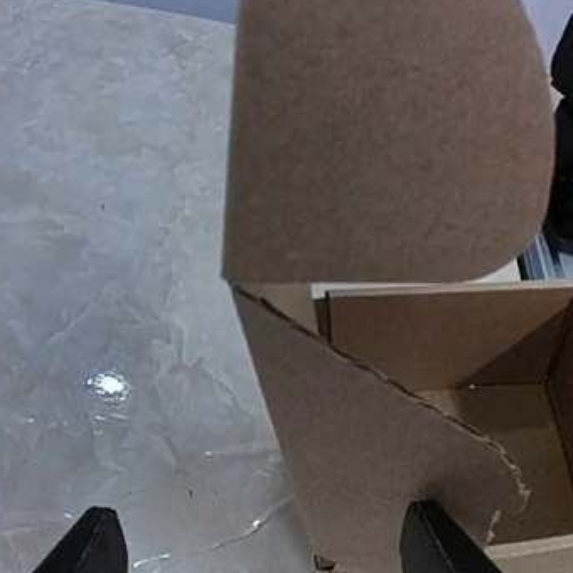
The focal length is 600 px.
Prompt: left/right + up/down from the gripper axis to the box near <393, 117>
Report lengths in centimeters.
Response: Adjust 1.5 centimeters right and 7.0 centimeters up.

